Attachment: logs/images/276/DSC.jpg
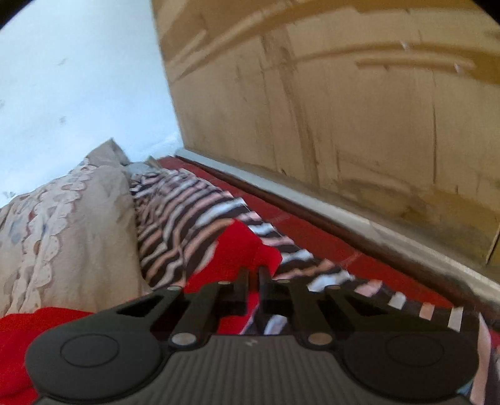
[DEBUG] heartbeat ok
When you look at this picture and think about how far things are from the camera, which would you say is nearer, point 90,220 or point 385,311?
Point 385,311.
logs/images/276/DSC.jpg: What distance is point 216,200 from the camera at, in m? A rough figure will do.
0.29 m.
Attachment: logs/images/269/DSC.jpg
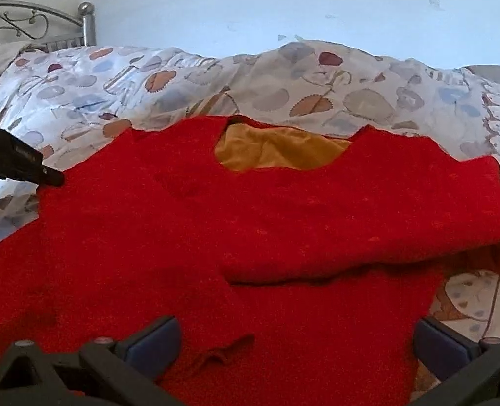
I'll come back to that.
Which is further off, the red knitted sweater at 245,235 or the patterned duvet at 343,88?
The patterned duvet.
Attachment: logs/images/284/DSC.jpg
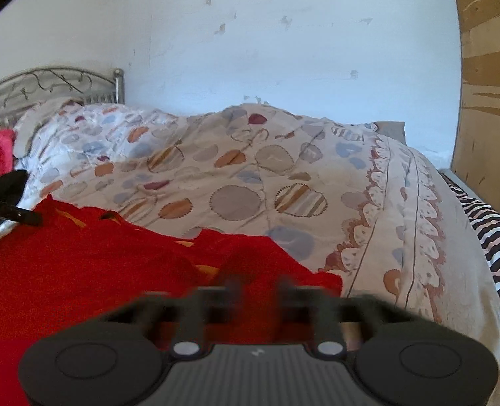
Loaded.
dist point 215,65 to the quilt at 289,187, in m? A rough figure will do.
1.30 m.
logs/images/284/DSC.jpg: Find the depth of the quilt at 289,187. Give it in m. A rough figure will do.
0.38 m.
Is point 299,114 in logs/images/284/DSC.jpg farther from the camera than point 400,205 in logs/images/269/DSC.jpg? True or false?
True.
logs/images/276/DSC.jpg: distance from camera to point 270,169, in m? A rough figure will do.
0.58 m.
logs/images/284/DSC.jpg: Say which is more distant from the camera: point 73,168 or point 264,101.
Point 264,101.
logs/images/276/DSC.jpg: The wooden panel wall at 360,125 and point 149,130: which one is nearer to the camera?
The wooden panel wall at 360,125.
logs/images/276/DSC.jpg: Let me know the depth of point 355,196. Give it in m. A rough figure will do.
0.37 m.
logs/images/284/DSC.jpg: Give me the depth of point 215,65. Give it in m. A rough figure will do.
1.34 m.
